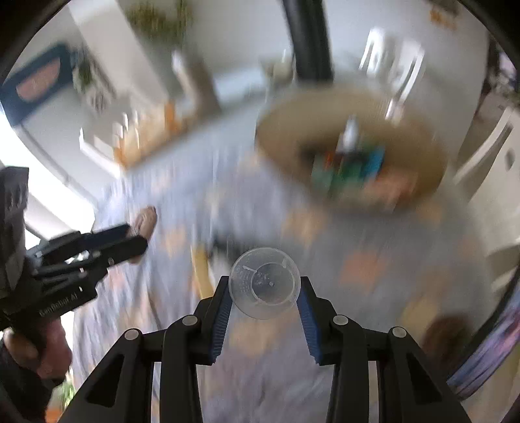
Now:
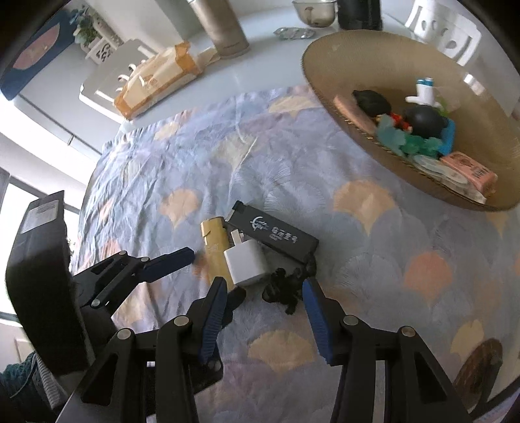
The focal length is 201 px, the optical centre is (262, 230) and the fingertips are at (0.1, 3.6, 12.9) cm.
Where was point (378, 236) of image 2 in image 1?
[317, 249]
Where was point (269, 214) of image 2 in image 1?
[238, 241]
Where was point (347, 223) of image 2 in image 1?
[292, 243]
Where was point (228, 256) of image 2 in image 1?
[211, 271]
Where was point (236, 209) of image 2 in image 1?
[215, 239]
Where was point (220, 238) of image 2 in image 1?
[205, 261]
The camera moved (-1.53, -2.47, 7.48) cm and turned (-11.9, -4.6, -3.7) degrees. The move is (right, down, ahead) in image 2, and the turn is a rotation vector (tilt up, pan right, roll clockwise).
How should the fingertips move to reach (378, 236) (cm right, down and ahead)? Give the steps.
Match in image 1: (317, 249)
Lens distortion: too large to triangulate
Estimated depth ≈ 14.6 cm
Right of the camera ≈ 9.6 cm
Down from the camera ≈ 0.5 cm
From the fingertips = (right, down, depth) − fingertips = (9.6, 0.5, 14.6) − (0.1, 3.6, 12.9) = (9.5, -3.1, 1.7) cm
Between the fingers? no
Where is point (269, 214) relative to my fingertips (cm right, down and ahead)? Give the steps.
Match in image 1: (238, 241)
Lens distortion: small
Without the rotation = (238, 241) rotated by (11.9, 4.6, 3.7) degrees = (255, 198)
Parallax in y = 198 − 214 = -16 px
Pixels from centre = 198 − 230 = -32 px
Depth = (focal length × move down − pixels from centre × move ahead) ÷ parallax = (201 × (-2.47) − (-32) × 7.48) ÷ (-16) = (-496.47 − (-239.36)) ÷ (-16) = -257.11 ÷ (-16) = 16.1 cm
Right of the camera = (x − centre x) × depth ÷ focal length = (269 − 262) × 16.1 ÷ 201 = 0.6 cm
Down from the camera = (y − centre y) × depth ÷ focal length = (214 − 230) × 16.1 ÷ 201 = -1.3 cm
From the fingertips = (right, down, depth) − fingertips = (0.6, -1.3, 16.1) − (0.1, 3.6, 12.9) = (0.5, -4.9, 3.2) cm
Between the fingers? no
